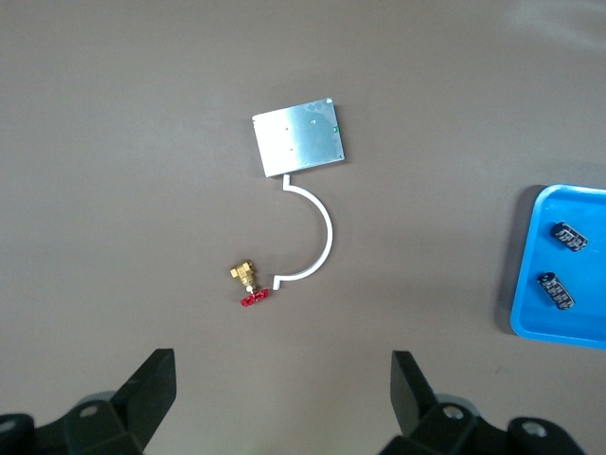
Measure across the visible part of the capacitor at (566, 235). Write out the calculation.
Real size ~ 5.8 cm
Edges: (553, 225), (583, 247)
Apparent size = sqrt((583 - 553)**2 + (247 - 225)**2) = 37 px
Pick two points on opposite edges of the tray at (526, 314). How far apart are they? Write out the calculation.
Real size ~ 26.3 cm
Edges: (556, 342), (577, 187)
Apparent size = sqrt((577 - 556)**2 + (342 - 187)**2) = 156 px
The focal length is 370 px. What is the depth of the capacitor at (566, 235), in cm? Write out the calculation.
Depth = focal length * real size / apparent size = 370 * 5.8 / 37 = 58.0 cm
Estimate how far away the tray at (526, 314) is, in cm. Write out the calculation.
Depth = focal length * real size / apparent size = 370 * 26.3 / 156 = 62.4 cm
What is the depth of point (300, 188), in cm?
63.3
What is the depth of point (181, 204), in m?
0.646
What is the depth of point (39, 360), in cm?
69.7
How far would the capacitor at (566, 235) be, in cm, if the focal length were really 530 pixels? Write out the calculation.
Depth = focal length * real size / apparent size = 530 * 5.8 / 37 = 83.1 cm
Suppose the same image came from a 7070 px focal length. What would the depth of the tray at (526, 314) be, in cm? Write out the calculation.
Depth = focal length * real size / apparent size = 7070 * 26.3 / 156 = 1191.9 cm
